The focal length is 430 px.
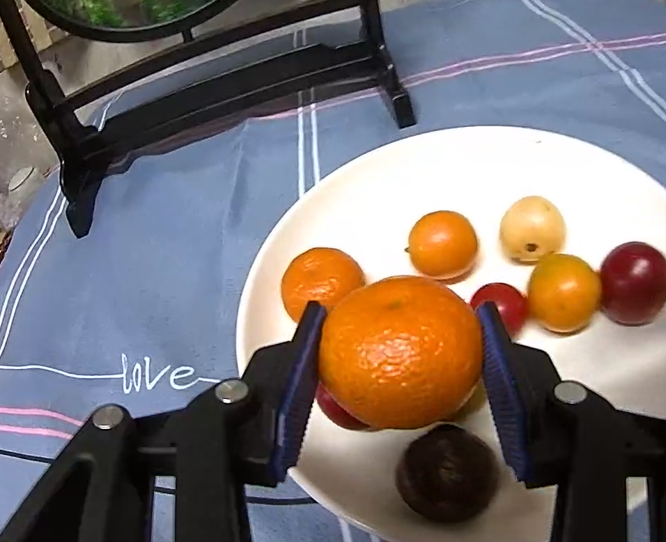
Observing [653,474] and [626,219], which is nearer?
[653,474]

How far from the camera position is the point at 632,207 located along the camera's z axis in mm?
207

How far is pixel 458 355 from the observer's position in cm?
9.7

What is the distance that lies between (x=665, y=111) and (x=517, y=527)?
0.33 metres

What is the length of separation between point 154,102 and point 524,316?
382 millimetres

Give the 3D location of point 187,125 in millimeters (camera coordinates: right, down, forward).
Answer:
(-151, -138, 395)

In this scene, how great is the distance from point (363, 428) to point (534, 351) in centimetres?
11.1

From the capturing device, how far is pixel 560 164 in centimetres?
24.1

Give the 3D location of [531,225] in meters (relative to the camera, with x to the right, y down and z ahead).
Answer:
(0.104, -0.022, 0.206)

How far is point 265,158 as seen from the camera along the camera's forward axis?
0.36 m

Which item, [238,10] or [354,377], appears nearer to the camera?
[354,377]

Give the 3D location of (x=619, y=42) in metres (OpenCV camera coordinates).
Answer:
(0.297, -0.232, 0.327)

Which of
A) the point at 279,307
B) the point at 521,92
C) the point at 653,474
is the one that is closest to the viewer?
the point at 653,474

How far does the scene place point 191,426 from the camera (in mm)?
76

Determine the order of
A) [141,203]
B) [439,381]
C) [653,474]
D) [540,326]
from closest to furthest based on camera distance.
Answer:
1. [653,474]
2. [439,381]
3. [540,326]
4. [141,203]

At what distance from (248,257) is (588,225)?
0.22 metres

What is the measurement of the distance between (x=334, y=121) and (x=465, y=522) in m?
0.34

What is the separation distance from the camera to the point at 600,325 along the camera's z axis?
0.624 ft

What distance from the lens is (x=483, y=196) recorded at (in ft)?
0.85

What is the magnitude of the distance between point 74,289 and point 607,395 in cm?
38.2

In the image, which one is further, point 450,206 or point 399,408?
point 450,206

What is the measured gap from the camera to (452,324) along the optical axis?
0.10m

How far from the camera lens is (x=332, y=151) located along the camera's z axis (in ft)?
1.16
